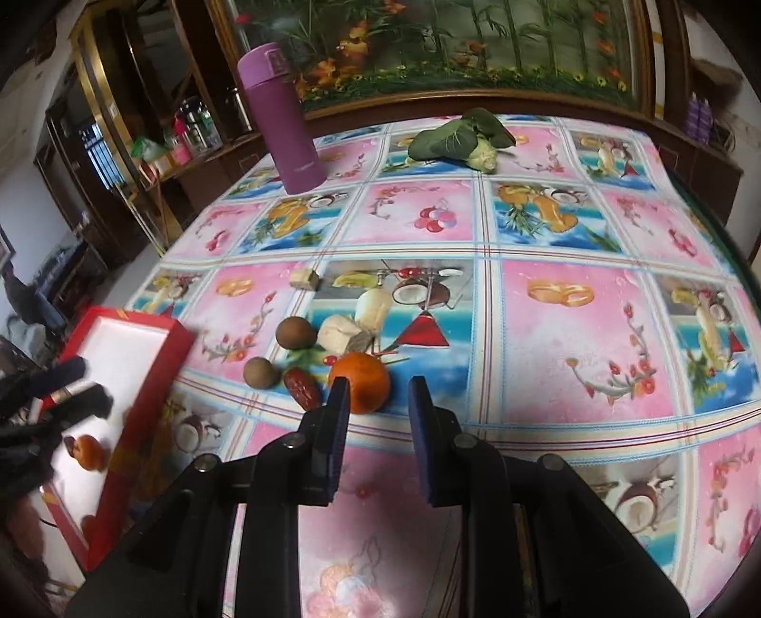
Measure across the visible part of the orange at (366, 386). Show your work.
Real span ≈ 3.3 cm
Edges: (341, 357), (381, 404)
Span in pixels = sqrt((381 - 341)^2 + (404 - 357)^2) = 62 px
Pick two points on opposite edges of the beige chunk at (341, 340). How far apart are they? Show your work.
Real span ≈ 2.3 cm
Edges: (333, 354), (353, 322)
Span in pixels = sqrt((353 - 333)^2 + (354 - 322)^2) = 38 px
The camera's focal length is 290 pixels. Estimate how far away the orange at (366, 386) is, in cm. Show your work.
Distance from the camera = focal length * real span / span in pixels = 290 * 3.3 / 62 = 15.4 cm
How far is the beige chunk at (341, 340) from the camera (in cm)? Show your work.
Distance from the camera = focal length * real span / span in pixels = 290 * 2.3 / 38 = 17.6 cm
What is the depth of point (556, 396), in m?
0.137
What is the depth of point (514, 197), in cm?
26.7
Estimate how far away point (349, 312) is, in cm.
21.3
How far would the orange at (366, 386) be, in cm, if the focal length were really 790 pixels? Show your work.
Distance from the camera = focal length * real span / span in pixels = 790 * 3.3 / 62 = 42.0 cm
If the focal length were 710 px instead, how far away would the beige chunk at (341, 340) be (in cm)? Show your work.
Distance from the camera = focal length * real span / span in pixels = 710 * 2.3 / 38 = 43.0 cm
